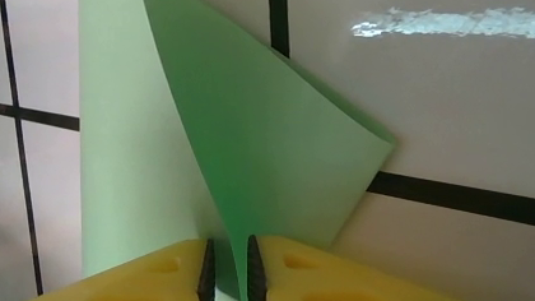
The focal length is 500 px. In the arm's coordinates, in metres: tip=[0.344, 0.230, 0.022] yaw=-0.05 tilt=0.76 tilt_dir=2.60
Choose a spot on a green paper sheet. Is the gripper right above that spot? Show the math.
Green paper sheet: at (212, 139)
Spot straight below the gripper: (245, 255)
Error right in the picture ≈ -0.007 m
Error up in the picture ≈ 0.022 m
Picture right, in the arm's axes = (cos(yaw), sin(yaw)) = (cos(-0.05), sin(-0.05)) = (0.999, -0.050)
Picture up, in the arm's axes = (-sin(yaw), cos(yaw)) = (0.050, 0.999)
Move = error right × picture right + error up × picture up = -0.007 × (0.999, -0.050) + 0.022 × (0.050, 0.999) = (-0.006, 0.022) m
New position = tip + move = (0.344, 0.230) + (-0.006, 0.022) = (0.338, 0.252) m
Distance to move = √((-0.006)² + 0.022²) = 0.023 m
Lined up (within 0.02 m)? 0.023 ≥ 0.02, so no
